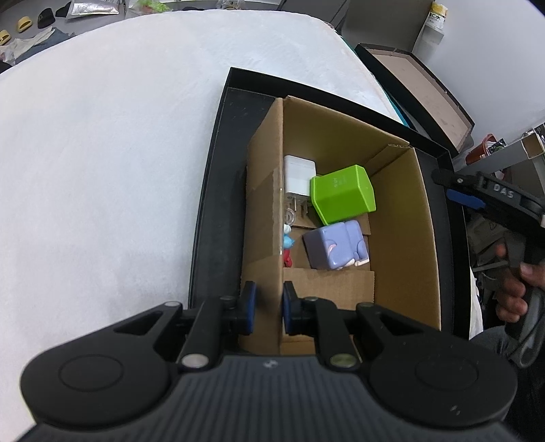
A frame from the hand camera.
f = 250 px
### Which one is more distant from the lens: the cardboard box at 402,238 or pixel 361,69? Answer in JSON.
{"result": "pixel 361,69"}

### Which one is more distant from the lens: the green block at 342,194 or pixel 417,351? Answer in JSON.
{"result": "green block at 342,194"}

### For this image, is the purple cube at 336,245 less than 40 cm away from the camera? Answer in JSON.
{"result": true}

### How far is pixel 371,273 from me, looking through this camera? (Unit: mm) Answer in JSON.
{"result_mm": 261}

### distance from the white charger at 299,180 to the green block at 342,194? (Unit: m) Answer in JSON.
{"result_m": 0.050}

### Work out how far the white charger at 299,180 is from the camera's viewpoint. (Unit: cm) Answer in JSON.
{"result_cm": 25.1}

